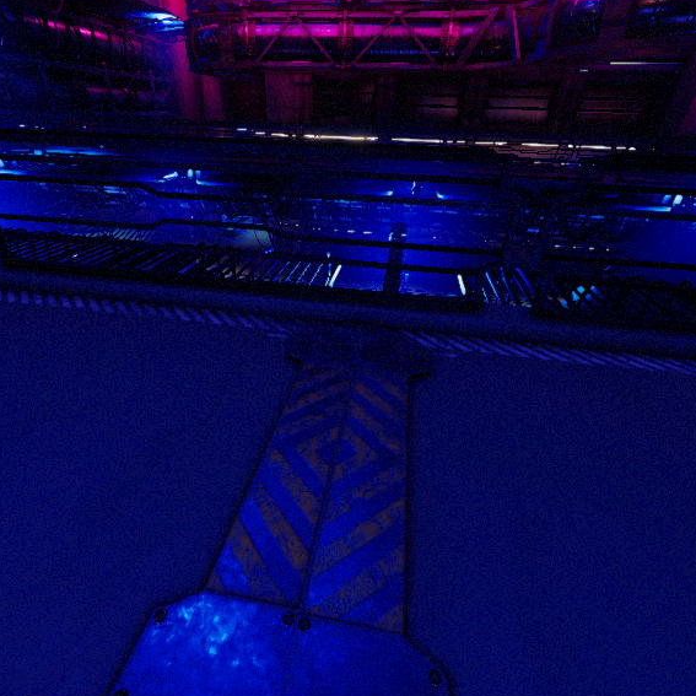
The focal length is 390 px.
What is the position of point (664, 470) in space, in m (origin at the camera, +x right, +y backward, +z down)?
(1.72, -2.20, 0.67)

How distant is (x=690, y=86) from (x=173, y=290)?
27.5 meters

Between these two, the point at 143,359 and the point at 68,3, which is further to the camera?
the point at 68,3

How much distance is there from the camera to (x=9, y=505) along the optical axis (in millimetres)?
1764

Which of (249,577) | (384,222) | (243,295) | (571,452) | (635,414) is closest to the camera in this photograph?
(249,577)

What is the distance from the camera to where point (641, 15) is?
1282cm

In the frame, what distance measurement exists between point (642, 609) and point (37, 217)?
5212mm

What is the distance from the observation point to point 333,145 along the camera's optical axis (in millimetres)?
3075

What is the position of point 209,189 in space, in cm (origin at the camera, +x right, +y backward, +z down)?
(-569, -1600, -643)

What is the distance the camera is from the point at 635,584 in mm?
1635

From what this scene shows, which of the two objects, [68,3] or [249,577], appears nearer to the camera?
[249,577]

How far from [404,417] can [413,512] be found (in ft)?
2.17

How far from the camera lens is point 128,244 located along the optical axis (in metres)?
3.73

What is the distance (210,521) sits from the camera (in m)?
1.76

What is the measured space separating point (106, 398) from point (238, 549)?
150cm

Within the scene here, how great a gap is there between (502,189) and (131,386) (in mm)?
3045

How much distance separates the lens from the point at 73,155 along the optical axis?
1511 cm

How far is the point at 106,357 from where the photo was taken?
9.47 feet

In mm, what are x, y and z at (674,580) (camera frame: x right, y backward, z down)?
(1353, -1665, 968)

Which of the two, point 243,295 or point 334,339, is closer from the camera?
point 334,339

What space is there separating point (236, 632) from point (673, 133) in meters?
28.6

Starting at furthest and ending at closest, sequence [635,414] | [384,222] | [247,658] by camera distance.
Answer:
[384,222], [635,414], [247,658]

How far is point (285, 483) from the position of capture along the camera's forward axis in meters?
1.94
